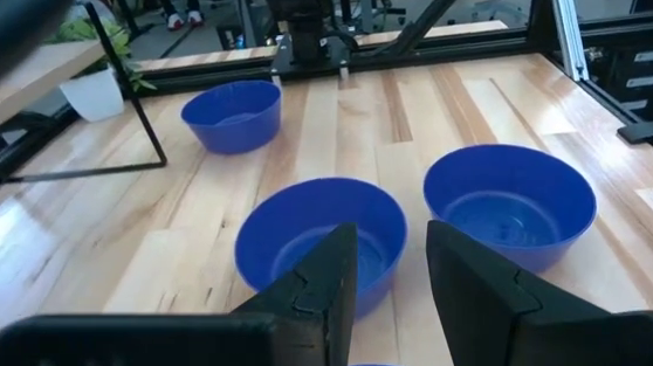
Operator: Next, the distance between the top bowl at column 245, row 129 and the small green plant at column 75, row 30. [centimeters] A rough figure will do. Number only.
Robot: 30
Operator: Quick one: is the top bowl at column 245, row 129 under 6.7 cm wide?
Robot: No.
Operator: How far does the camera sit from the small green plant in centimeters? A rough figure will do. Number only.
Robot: 51
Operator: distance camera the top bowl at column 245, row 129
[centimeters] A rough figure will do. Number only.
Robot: 44
